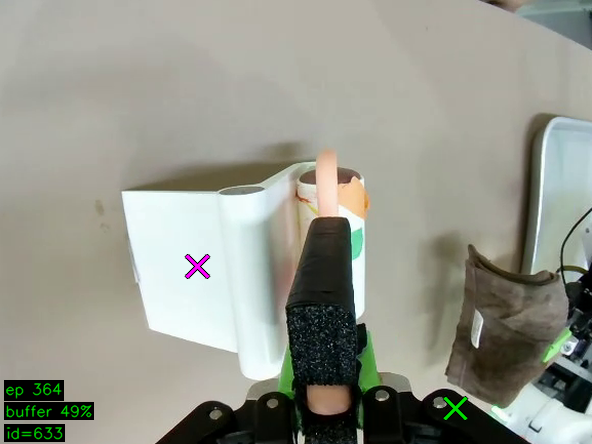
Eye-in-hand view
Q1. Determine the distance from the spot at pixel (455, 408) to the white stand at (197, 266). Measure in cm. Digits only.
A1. 16.0

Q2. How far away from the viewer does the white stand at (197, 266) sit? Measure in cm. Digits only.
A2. 21.0

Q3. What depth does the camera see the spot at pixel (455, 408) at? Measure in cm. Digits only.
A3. 9.0

